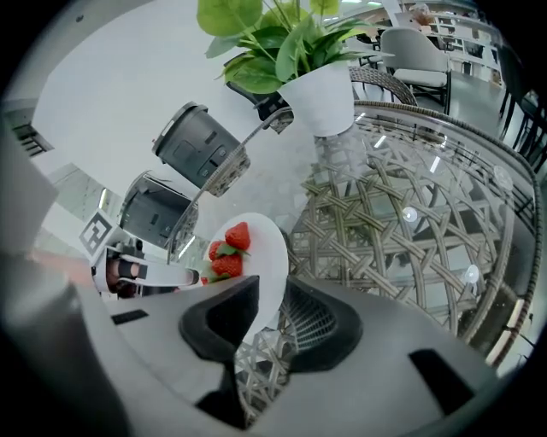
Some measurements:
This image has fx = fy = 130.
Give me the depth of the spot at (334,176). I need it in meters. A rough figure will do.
0.15 m
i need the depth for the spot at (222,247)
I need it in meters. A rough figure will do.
0.14 m
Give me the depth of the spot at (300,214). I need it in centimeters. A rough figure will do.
16 cm
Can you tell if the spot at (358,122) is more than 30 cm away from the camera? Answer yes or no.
no
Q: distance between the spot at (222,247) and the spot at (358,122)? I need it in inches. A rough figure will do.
11 in
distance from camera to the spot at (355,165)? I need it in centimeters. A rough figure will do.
14 cm
